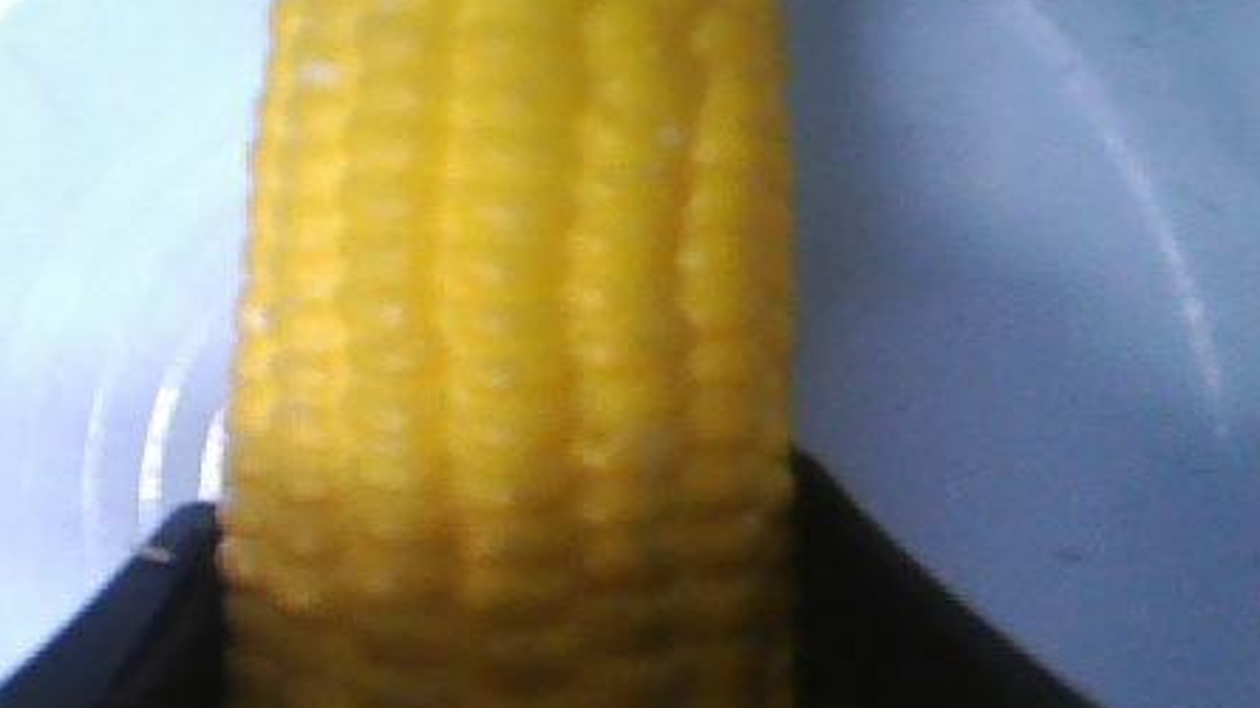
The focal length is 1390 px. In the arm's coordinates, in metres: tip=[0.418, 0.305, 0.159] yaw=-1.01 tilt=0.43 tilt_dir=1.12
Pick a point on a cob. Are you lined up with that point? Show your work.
Cob: pixel (508, 499)
Where the gripper would land: (519, 602)
Gap right in the picture: about 0.004 m
Gap up in the picture: about 0.013 m
Picture right, in the arm's axes = (cos(yaw), sin(yaw)) = (cos(-1.01), sin(-1.01)) = (0.532, -0.847)
Picture up, in the arm's axes = (-sin(yaw), cos(yaw)) = (0.847, 0.532)
Move = gap right * picture right + gap up * picture up = 0.004 * (0.532, -0.847) + 0.013 * (0.847, 0.532) = (0.013, 0.004) m
Goal = tip + move = (0.418, 0.305) + (0.013, 0.004) = (0.431, 0.309) m
Distance to move = sqrt(0.013^2 + 0.004^2) = 0.014 m
Lined up (within 0.02 m)? 0.014 < 0.02, so yes
